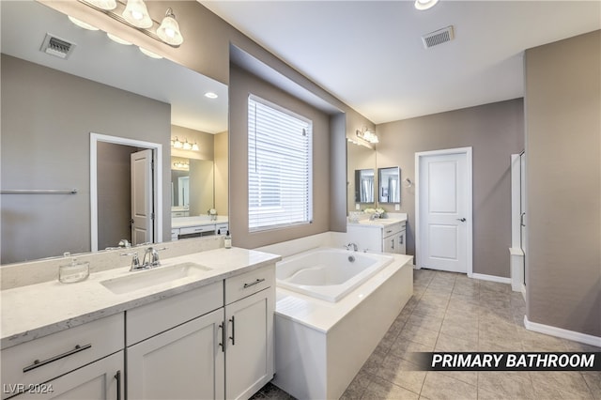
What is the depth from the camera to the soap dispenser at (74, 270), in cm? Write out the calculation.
Edge pixels: (58, 268), (90, 268)
True size parallel to the image plane ~ 15.0 cm
Size in pixels = 90 - 58 = 32 px
Focal length ~ 260 px
Depth = focal length * true size / size in pixels = 260 * 15.0 / 32 = 121.9 cm
